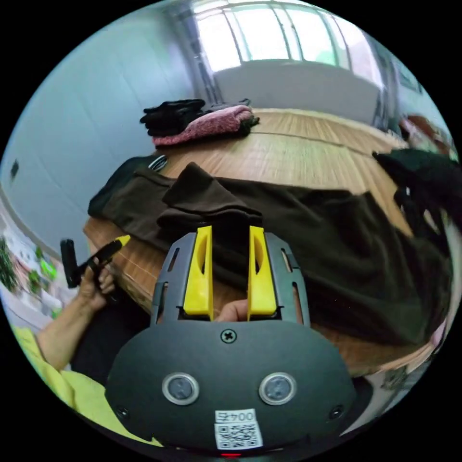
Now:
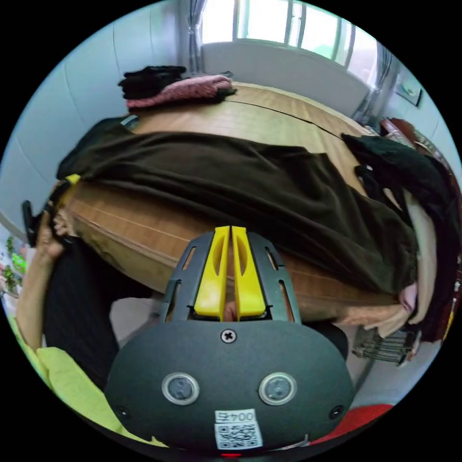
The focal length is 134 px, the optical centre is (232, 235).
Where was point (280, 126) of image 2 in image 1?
[314, 157]
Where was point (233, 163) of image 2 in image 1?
[272, 219]
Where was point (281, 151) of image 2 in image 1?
[323, 197]
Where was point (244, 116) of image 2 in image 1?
[274, 150]
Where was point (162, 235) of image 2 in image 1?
hidden
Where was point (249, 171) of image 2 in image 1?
[291, 229]
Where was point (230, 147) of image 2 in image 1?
[267, 197]
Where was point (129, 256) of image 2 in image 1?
hidden
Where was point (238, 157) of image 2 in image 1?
[278, 209]
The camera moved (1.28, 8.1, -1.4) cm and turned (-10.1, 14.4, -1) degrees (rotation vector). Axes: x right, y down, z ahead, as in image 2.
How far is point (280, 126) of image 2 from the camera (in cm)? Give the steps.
Match in image 1: (314, 157)
Lens distortion: too large to triangulate
Depth ≈ 39.5 cm
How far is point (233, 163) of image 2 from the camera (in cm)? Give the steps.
Match in image 1: (272, 219)
Lens distortion: too large to triangulate
Depth ≈ 26.9 cm
